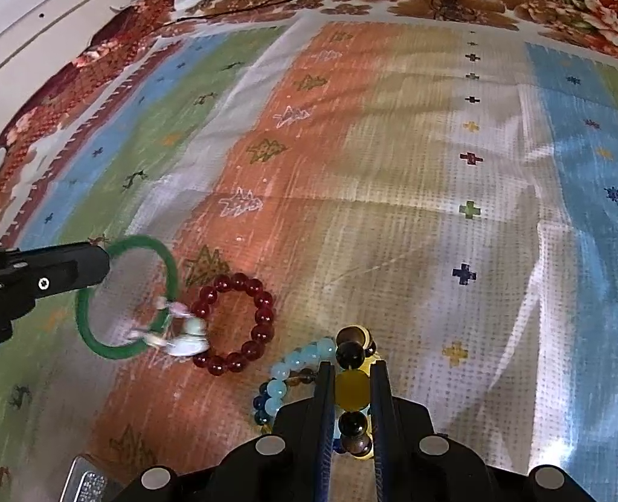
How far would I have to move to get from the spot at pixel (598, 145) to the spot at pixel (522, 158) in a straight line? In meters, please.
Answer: The segment joining the spot at pixel (598, 145) and the spot at pixel (522, 158) has a length of 0.106 meters.
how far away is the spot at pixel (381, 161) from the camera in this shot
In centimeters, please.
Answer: The z-distance from the camera to the spot at pixel (381, 161) is 31.6 centimeters.
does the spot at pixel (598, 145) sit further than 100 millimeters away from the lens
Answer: Yes
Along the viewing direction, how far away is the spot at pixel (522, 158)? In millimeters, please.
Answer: Looking through the camera, the spot at pixel (522, 158) is about 287 millimeters away.
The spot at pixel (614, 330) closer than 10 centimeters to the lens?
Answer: No
